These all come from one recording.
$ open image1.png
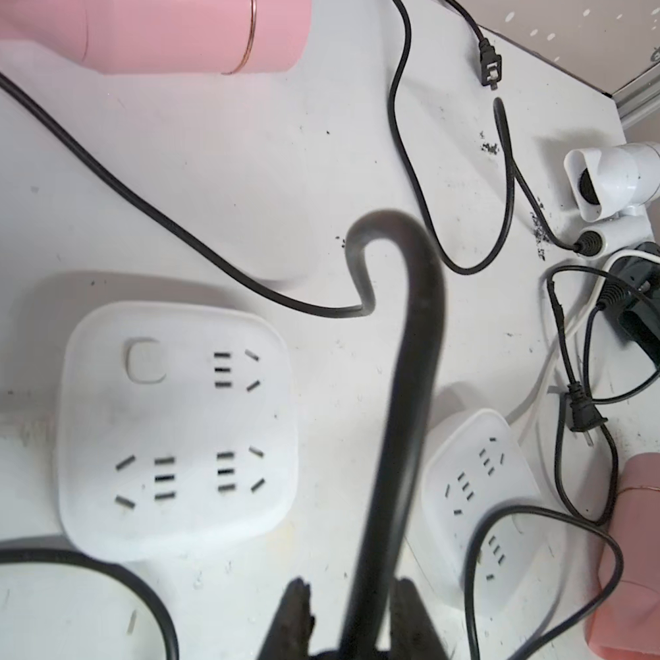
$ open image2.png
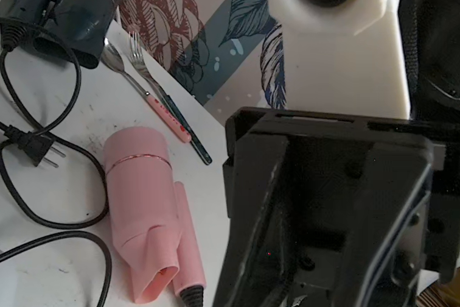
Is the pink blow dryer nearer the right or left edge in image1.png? left
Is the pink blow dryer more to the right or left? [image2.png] left
